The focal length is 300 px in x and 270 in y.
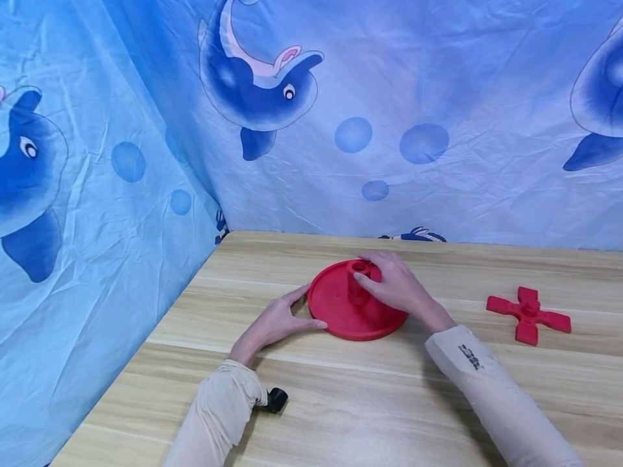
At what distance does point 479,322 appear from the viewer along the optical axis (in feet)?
1.678

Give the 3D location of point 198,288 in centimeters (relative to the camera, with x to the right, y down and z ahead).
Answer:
(-24.0, 13.1, 66.6)

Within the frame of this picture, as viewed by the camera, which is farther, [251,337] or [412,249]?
[412,249]

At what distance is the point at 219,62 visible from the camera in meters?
0.540

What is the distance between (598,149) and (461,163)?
22.1 centimetres

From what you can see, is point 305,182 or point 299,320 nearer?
point 299,320

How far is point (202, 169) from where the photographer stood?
2.477 ft

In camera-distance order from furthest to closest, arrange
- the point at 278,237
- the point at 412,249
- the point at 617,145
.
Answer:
the point at 278,237 → the point at 412,249 → the point at 617,145

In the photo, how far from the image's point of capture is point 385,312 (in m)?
0.547

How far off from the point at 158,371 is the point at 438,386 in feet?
1.478

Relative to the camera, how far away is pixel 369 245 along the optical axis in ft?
2.369

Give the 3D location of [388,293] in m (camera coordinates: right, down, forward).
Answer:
(0.118, 0.102, 0.450)

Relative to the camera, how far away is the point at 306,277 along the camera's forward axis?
26.43 inches

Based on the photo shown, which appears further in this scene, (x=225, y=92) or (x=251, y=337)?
(x=225, y=92)

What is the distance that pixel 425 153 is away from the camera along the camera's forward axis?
1.863 ft

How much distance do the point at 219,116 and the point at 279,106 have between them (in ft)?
0.422

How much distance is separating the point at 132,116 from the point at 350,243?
51.5cm

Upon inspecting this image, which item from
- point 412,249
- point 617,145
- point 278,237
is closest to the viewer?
point 617,145

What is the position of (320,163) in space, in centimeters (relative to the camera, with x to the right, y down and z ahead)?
(2.0, -16.1, 62.3)

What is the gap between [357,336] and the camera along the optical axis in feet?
1.693

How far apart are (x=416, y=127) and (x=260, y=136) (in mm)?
305

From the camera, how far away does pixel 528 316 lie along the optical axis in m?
0.497

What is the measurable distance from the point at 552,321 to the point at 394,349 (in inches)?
10.91
